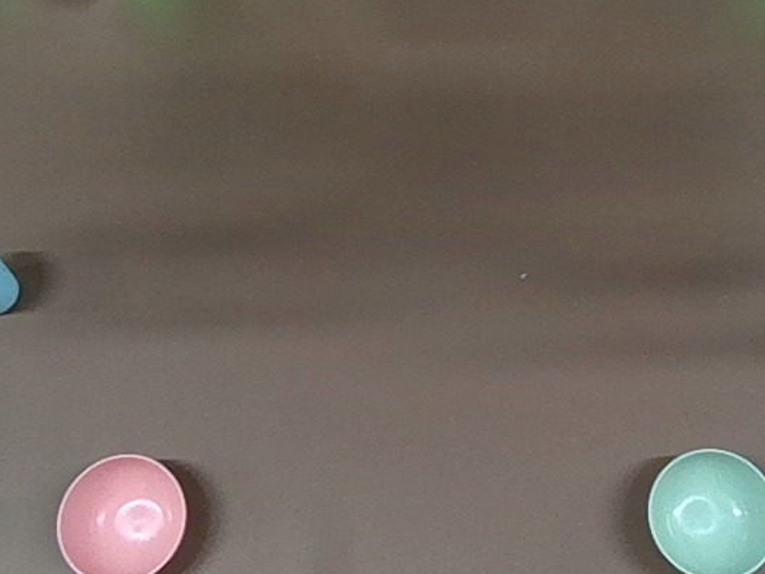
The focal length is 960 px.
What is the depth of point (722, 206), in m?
1.154
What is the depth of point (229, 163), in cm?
119.0
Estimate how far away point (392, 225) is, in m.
1.148
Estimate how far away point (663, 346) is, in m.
1.094
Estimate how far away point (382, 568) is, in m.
1.018
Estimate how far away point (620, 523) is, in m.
1.026
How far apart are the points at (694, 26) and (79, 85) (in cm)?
79.4
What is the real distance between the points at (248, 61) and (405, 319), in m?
0.408
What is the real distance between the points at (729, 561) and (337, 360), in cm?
47.6
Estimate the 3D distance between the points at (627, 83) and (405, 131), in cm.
28.7
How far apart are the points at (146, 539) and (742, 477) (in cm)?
63.7
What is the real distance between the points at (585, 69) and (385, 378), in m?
0.470
